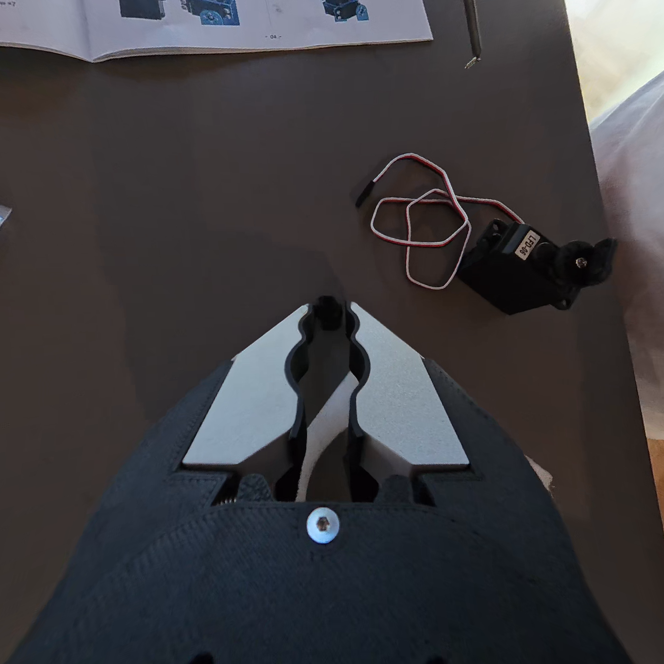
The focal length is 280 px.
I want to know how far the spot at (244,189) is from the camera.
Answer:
The camera is 16.1 centimeters from the spot at (244,189).
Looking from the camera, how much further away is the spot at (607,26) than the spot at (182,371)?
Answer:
The gap is 142.6 centimeters.
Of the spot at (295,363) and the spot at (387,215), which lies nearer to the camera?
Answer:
It's the spot at (295,363).
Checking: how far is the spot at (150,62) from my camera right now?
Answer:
Approximately 16.3 centimeters.
